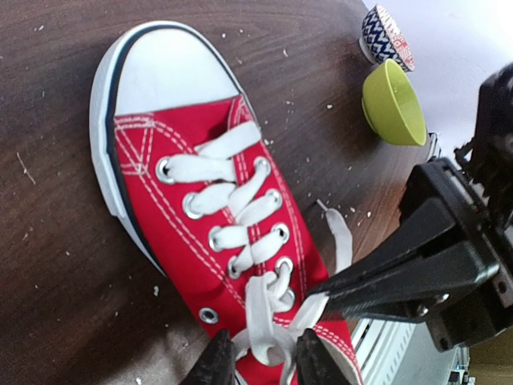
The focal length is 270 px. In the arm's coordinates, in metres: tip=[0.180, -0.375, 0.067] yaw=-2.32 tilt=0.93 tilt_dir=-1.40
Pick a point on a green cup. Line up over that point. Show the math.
Green cup: at (393, 110)
Where the gripper would land: (266, 341)
Gap right in the image ≈ 0.176 m
Gap up in the image ≈ 0.187 m
Image right, in the arm's axes = (cos(yaw), sin(yaw)) = (cos(-2.32), sin(-2.32)) = (-0.681, -0.732)
Image up, in the arm's axes = (-sin(yaw), cos(yaw)) = (0.732, -0.681)
Move = gap right × image right + gap up × image up = 0.176 × (-0.681, -0.732) + 0.187 × (0.732, -0.681) = (0.017, -0.256) m
Goal = tip + move = (0.180, -0.375) + (0.017, -0.256) = (0.197, -0.631) m
Length of the move = √(0.017² + (-0.256)²) = 0.257 m
Lined up before moving (within 0.02 m)? 0.257 ≥ 0.02, so no
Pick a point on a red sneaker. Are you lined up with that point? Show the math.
Red sneaker: at (191, 180)
Where the gripper would land: (266, 341)
Gap right in the image ≈ -0.029 m
Gap up in the image ≈ 0.059 m
Image right, in the arm's axes = (cos(yaw), sin(yaw)) = (cos(-2.32), sin(-2.32)) = (-0.681, -0.732)
Image up, in the arm's axes = (-sin(yaw), cos(yaw)) = (0.732, -0.681)
Move = gap right × image right + gap up × image up = -0.029 × (-0.681, -0.732) + 0.059 × (0.732, -0.681) = (0.063, -0.019) m
Goal = tip + move = (0.180, -0.375) + (0.063, -0.019) = (0.243, -0.394) m
Length of the move = √(0.063² + (-0.019)²) = 0.066 m
Lined up (within 0.02 m)? 0.066 ≥ 0.02, so no
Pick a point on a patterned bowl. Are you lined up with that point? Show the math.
Patterned bowl: at (381, 40)
Where the gripper would land: (266, 341)
Gap right in the image ≈ 0.200 m
Gap up in the image ≈ 0.314 m
Image right, in the arm's axes = (cos(yaw), sin(yaw)) = (cos(-2.32), sin(-2.32)) = (-0.681, -0.732)
Image up, in the arm's axes = (-sin(yaw), cos(yaw)) = (0.732, -0.681)
Move = gap right × image right + gap up × image up = 0.200 × (-0.681, -0.732) + 0.314 × (0.732, -0.681) = (0.094, -0.360) m
Goal = tip + move = (0.180, -0.375) + (0.094, -0.360) = (0.274, -0.735) m
Length of the move = √(0.094² + (-0.360)²) = 0.372 m
Lined up (within 0.02 m)? 0.372 ≥ 0.02, so no
